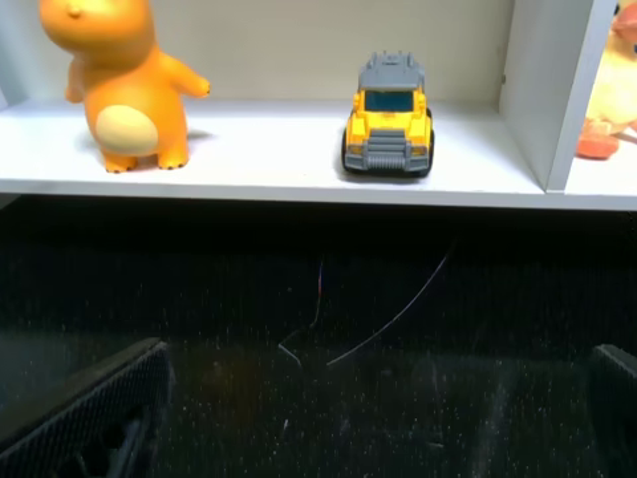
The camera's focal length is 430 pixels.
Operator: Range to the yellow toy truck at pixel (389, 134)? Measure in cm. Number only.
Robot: 27.9
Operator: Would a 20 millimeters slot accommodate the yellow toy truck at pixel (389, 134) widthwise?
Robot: no
